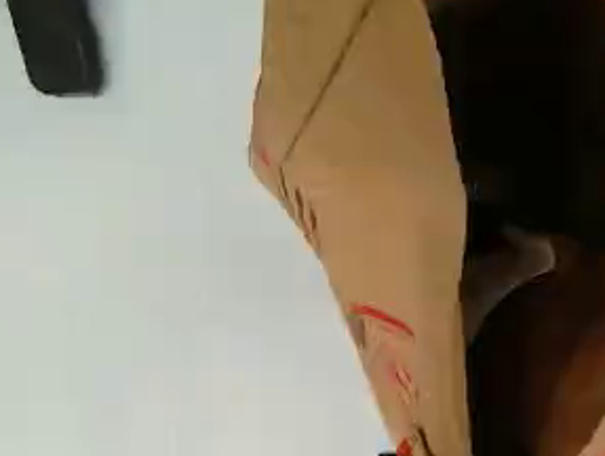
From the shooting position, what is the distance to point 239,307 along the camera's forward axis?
631 mm

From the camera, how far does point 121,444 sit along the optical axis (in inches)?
27.87

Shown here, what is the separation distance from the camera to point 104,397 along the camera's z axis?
2.319 ft

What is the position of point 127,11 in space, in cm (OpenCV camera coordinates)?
(-16.5, -20.8, 64.1)

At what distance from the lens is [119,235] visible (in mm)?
672

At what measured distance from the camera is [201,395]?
0.661 meters

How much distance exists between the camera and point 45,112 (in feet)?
2.249

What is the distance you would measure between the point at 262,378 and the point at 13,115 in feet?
1.287

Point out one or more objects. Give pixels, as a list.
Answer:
- brown paper bag [357,148]

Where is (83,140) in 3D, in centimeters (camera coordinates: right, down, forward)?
(-22.8, -8.5, 67.3)

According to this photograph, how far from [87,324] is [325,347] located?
0.977 ft

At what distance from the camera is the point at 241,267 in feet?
2.052

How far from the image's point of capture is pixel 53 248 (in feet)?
2.305

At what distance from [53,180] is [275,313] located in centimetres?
28.5
